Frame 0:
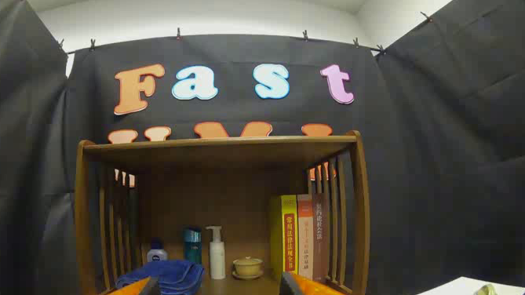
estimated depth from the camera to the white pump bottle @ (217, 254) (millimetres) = 699
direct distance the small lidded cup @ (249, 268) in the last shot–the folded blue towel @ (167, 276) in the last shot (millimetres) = 253
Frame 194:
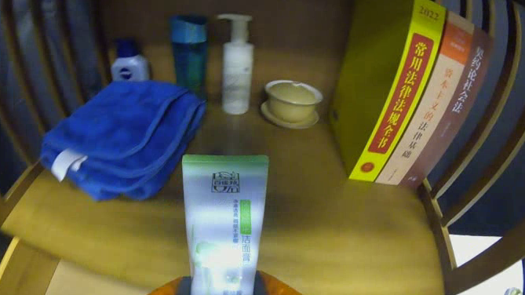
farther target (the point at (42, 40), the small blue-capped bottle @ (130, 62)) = small blue-capped bottle @ (130, 62)
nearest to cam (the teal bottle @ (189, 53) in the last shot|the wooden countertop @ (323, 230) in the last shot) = wooden countertop
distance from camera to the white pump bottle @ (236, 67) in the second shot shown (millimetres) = 364
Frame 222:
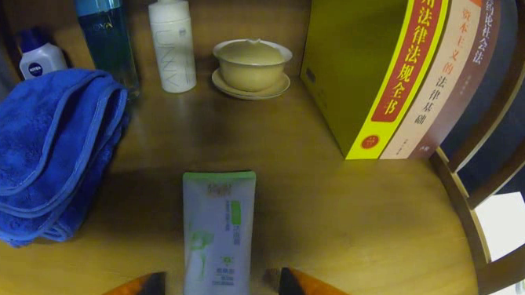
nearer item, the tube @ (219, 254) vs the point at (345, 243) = tube @ (219, 254)
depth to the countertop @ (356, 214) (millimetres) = 193
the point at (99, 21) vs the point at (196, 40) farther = point at (196, 40)
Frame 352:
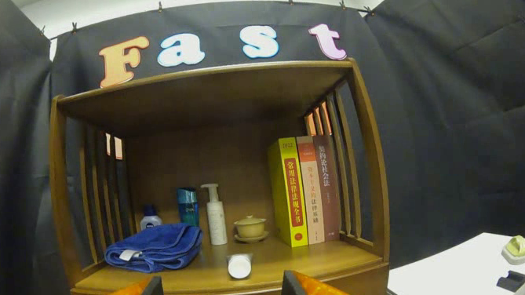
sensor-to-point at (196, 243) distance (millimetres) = 508
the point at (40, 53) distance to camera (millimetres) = 1014
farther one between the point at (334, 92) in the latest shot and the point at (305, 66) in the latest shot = point at (334, 92) in the latest shot
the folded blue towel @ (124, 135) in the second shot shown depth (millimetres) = 246
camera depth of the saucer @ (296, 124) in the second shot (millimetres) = 395
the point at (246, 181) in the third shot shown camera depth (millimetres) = 194
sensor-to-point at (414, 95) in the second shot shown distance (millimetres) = 234
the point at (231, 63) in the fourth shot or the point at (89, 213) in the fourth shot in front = point at (89, 213) in the fourth shot
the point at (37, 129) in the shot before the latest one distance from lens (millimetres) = 134
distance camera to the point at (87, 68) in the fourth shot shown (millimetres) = 1116
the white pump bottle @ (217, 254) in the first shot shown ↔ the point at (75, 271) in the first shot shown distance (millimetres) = 869
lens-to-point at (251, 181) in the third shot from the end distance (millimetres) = 112
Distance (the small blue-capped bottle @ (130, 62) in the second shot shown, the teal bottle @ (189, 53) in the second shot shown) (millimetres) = 111
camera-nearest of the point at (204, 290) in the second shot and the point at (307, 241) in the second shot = point at (204, 290) in the second shot
